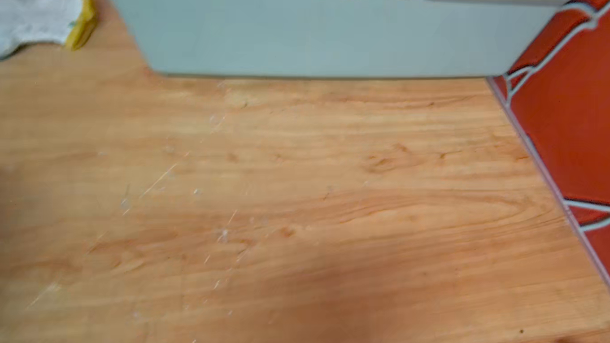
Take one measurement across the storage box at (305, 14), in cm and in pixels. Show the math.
Physical size ≈ 39.7 cm
Edges: (121, 14), (553, 14)
Size in the image = 553 − 121 = 432 px
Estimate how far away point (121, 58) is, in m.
0.30
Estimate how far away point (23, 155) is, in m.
0.23
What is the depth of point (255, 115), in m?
0.29
